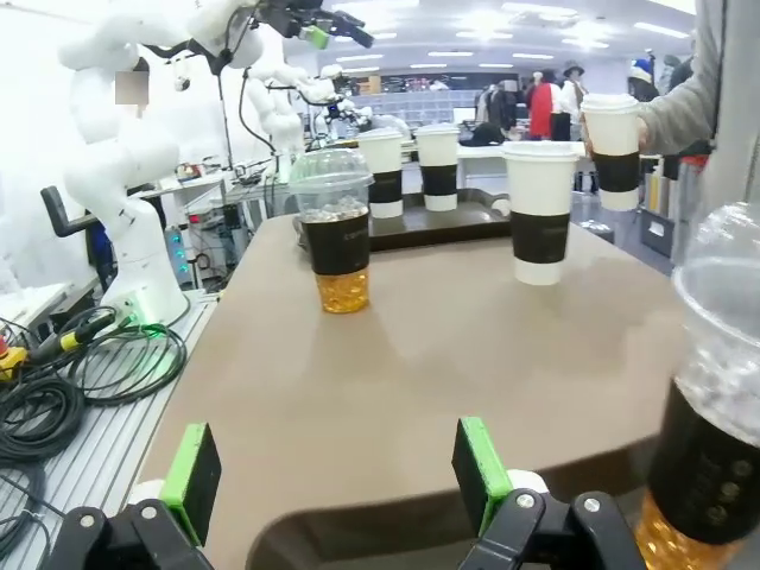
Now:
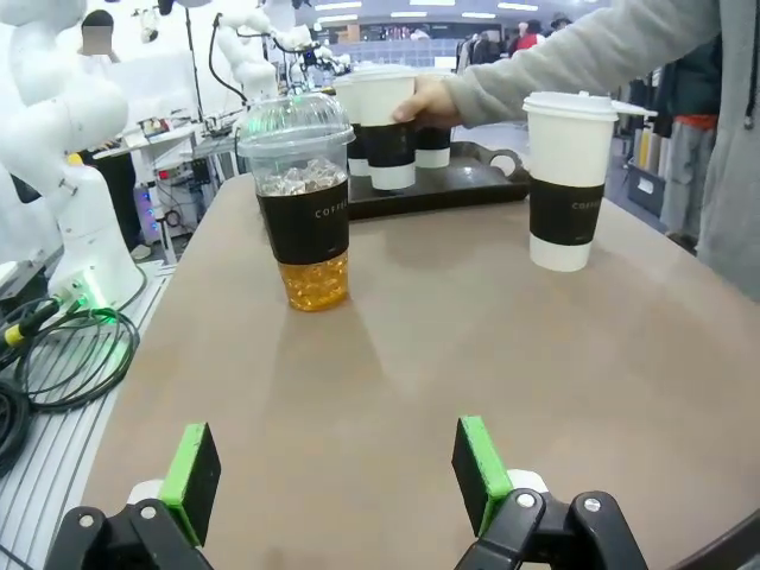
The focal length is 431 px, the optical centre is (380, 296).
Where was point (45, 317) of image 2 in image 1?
[100, 328]
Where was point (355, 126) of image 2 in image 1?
[375, 173]
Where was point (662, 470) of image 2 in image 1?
[601, 411]
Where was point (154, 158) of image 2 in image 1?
[187, 202]
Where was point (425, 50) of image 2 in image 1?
[445, 101]
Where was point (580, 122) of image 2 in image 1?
[544, 165]
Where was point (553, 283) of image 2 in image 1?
[531, 293]
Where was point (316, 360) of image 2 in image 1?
[343, 343]
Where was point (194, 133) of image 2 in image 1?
[223, 180]
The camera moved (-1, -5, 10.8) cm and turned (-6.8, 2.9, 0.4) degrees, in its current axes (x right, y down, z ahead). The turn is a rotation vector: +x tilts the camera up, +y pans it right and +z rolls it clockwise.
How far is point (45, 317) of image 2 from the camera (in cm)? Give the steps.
Match in image 1: (100, 328)
Lens distortion: too large to triangulate
Depth ≈ 52.7 cm
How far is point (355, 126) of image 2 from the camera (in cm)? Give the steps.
Match in image 1: (375, 173)
Lens distortion: too large to triangulate
Depth ≈ 54.9 cm
